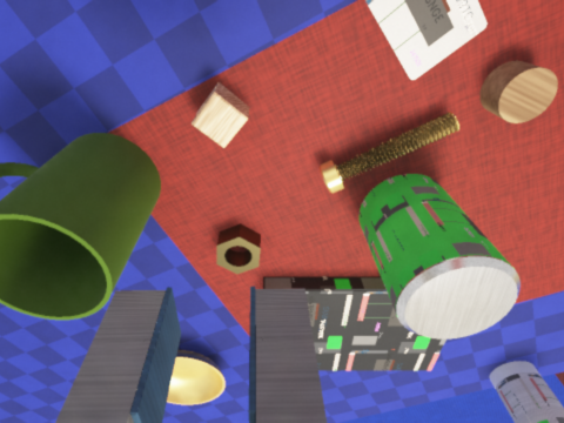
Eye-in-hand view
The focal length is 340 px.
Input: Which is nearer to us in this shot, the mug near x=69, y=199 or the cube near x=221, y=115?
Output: the mug
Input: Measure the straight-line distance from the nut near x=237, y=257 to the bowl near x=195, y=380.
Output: about 22.6 cm
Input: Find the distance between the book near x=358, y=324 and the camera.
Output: about 36.6 cm
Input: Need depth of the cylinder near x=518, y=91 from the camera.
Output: about 23.0 cm
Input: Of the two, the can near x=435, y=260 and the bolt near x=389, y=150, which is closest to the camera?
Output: the can
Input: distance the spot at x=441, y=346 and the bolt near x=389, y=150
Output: about 25.9 cm
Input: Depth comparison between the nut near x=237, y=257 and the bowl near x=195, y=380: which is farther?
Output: the bowl
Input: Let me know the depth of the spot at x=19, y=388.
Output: about 44.6 cm
